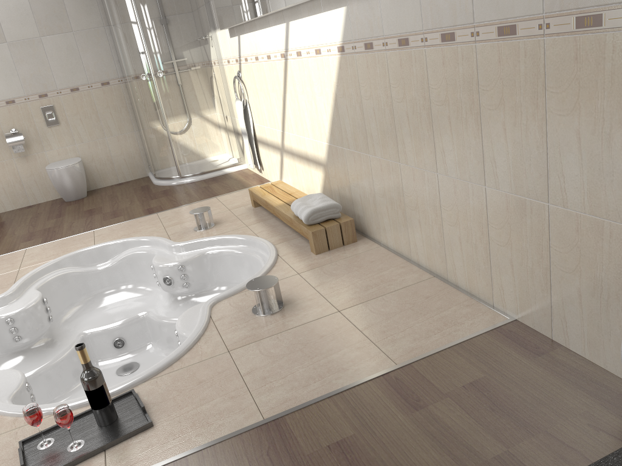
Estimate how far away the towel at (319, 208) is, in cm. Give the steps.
Edge pixels: (294, 214), (337, 202)
True size ≈ 26.0 cm
Size in the image = √((337 - 294)² + (214 - 202)²) = 45 px
Focal length ≈ 540 px
Distance = focal length · true size / size in the image = 540 · 26.0 / 45 = 312.0 cm
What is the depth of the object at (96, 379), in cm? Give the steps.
Edge pixels: (78, 343), (110, 424)
True size ≈ 29.7 cm
Size in the image = √((110 - 78)² + (424 - 343)²) = 87 px
Distance = focal length · true size / size in the image = 540 · 29.7 / 87 = 184.3 cm
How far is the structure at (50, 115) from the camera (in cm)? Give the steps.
Edge pixels: (46, 105), (53, 125)
True size ≈ 21.4 cm
Size in the image = √((53 - 46)² + (125 - 105)²) = 21 px
Distance = focal length · true size / size in the image = 540 · 21.4 / 21 = 550.3 cm
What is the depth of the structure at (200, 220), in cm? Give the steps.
Edge pixels: (199, 207), (206, 229)
True size ≈ 16.5 cm
Size in the image = √((206 - 199)² + (229 - 207)²) = 23 px
Distance = focal length · true size / size in the image = 540 · 16.5 / 23 = 387.4 cm
